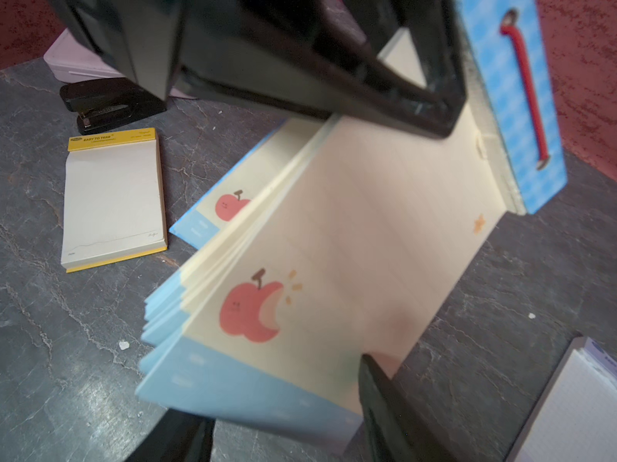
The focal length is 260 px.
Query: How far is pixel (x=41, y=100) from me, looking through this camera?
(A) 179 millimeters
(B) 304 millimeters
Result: (B)
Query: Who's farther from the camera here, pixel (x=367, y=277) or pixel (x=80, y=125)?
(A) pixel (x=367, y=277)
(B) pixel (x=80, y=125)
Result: (B)
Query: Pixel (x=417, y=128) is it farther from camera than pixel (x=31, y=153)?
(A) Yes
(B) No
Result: (B)
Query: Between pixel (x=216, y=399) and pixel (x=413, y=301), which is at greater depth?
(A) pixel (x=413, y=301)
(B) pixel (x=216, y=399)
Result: (A)
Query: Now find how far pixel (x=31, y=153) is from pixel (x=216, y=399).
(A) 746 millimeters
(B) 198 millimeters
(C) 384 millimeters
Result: (C)
